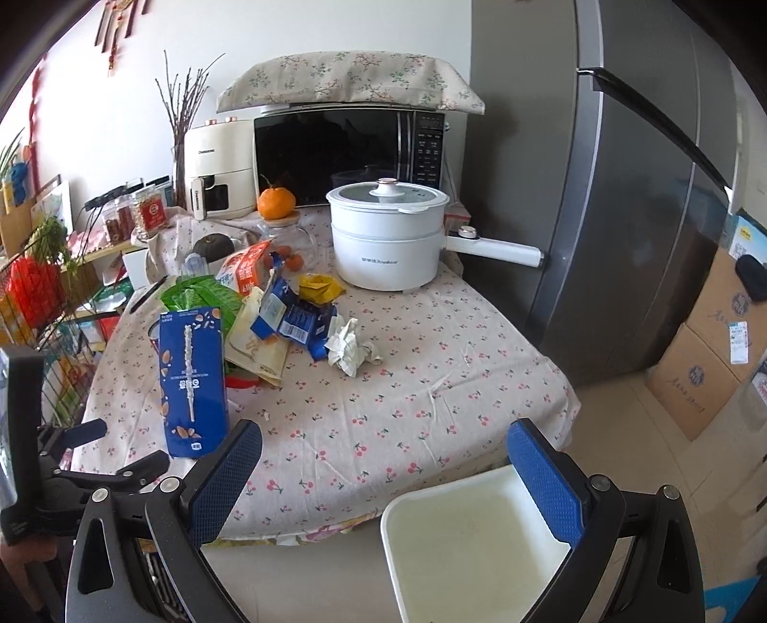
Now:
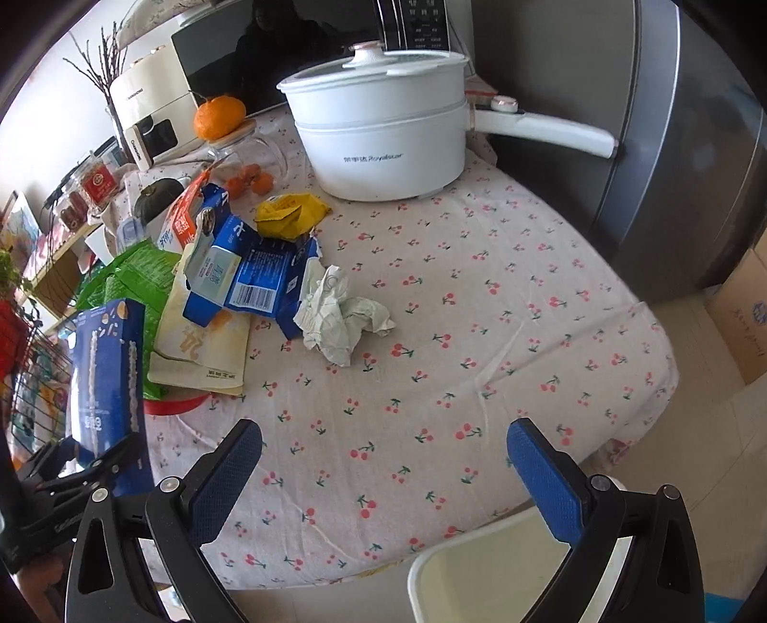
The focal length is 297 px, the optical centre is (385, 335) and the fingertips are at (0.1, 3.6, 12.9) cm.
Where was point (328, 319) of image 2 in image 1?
[350, 344]
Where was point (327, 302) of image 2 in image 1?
[350, 336]
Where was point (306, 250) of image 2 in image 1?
[330, 312]
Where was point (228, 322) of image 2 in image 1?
[275, 343]
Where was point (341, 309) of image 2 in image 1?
[356, 341]
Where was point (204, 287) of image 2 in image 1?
[266, 315]
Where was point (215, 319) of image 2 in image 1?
[268, 339]
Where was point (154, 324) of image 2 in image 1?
[225, 330]
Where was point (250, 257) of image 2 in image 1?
[291, 308]
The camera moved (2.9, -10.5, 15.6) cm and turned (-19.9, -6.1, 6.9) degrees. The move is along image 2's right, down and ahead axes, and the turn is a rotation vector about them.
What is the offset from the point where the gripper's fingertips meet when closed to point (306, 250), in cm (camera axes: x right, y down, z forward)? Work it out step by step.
In image 1: (330, 312)
Lens distortion: too large to triangulate
Depth by eye ≈ 29.4 cm
Right of the camera ≈ -8.3 cm
Down from the camera ≈ -8.9 cm
Offset = (right, down, depth) − fingertips = (-8.3, -8.9, 29.4) − (0.1, 3.6, 12.9) = (-8.4, -12.5, 16.5) cm
Is that point where the fingertips would close? no
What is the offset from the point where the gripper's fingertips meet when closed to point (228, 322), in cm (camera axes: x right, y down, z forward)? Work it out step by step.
In image 1: (275, 343)
Lens distortion: too large to triangulate
Depth by eye ≈ 25.5 cm
Right of the camera ≈ -15.0 cm
Down from the camera ≈ -1.3 cm
Offset = (right, down, depth) − fingertips = (-15.0, -1.3, 25.5) − (0.1, 3.6, 12.9) = (-15.1, -4.9, 12.6) cm
Is that point where the fingertips would close? no
